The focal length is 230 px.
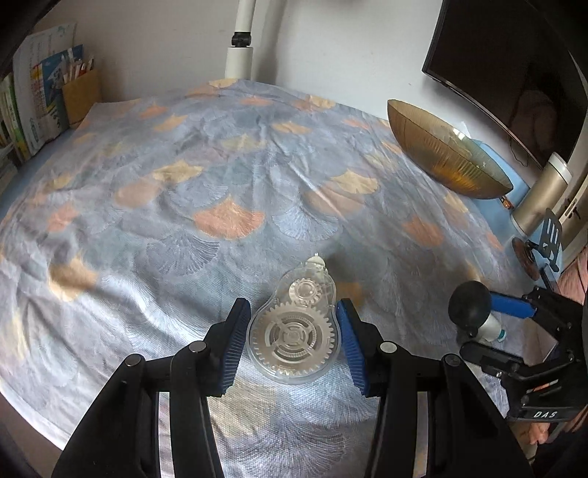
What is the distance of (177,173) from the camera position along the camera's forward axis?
7.85 inches

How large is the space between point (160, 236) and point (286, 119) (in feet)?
0.904

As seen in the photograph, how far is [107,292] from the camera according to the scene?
0.374 feet

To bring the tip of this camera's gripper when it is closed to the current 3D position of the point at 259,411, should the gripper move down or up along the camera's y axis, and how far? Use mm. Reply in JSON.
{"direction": "down", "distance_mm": 51}

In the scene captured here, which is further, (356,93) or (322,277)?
(356,93)

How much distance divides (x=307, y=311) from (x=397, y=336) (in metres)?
0.066

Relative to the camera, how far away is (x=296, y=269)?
5.78 inches

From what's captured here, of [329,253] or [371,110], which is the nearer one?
[329,253]

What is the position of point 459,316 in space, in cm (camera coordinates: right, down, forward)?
(12.2, 5.1, 12.5)

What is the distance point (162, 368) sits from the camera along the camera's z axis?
0.067 meters

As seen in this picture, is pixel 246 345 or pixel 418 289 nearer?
pixel 246 345

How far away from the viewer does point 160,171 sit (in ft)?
0.652

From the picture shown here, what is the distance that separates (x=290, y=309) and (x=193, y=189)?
14.0 cm

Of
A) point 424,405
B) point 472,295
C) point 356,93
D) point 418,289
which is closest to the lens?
point 424,405

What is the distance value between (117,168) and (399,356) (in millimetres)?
301

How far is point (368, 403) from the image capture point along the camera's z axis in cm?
10.2

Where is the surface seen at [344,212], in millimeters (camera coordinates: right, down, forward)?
(49, -31, 201)

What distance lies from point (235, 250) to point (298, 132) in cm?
22.5

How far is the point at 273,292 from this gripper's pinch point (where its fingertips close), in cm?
1.5

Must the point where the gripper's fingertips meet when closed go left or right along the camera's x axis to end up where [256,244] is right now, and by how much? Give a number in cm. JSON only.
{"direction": "left", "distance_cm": 2.5}

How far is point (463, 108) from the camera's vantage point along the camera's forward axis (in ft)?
1.299

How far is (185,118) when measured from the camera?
268 mm

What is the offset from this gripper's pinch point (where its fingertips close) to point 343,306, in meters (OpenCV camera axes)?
(0.027, -0.005, -0.021)

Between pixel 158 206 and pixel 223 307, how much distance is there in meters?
0.110

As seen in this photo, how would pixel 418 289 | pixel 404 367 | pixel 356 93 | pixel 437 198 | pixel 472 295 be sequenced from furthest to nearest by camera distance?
1. pixel 356 93
2. pixel 437 198
3. pixel 418 289
4. pixel 472 295
5. pixel 404 367

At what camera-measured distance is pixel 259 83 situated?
32.2 centimetres

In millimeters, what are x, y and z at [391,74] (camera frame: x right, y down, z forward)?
(226, -389, 365)
